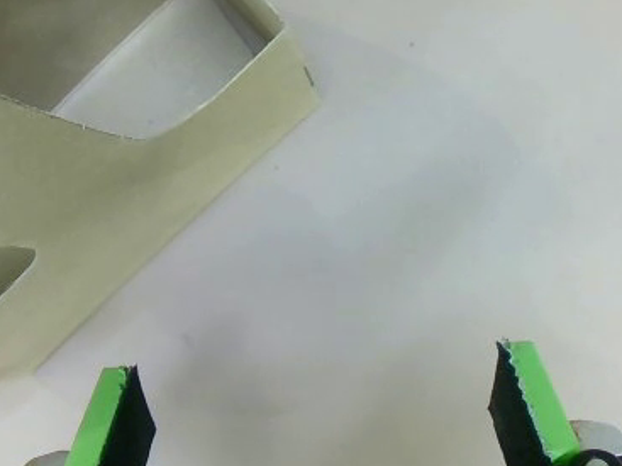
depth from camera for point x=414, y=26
Approximately 24.0cm.
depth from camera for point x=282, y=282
Approximately 24.4cm.
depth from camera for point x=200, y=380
Approximately 24.8cm.
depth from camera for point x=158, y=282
Approximately 25.2cm.
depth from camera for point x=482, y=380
Approximately 23.2cm.
